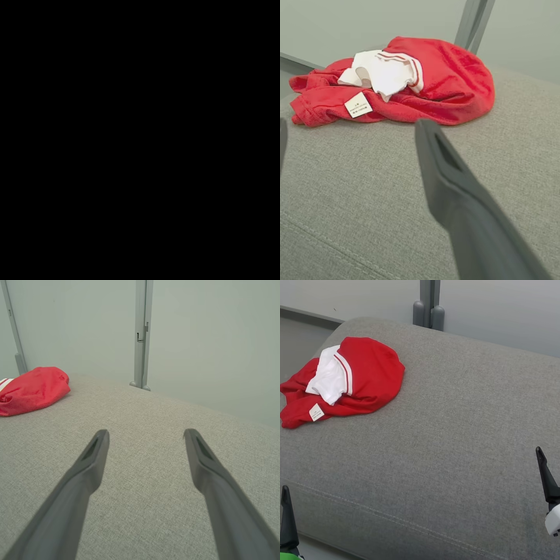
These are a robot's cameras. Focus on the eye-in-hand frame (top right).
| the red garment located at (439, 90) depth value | 0.39 meters |
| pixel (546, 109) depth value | 0.46 meters |
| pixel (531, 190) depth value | 0.33 meters |
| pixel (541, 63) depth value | 0.85 meters |
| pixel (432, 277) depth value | 0.26 meters |
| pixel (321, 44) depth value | 0.98 meters |
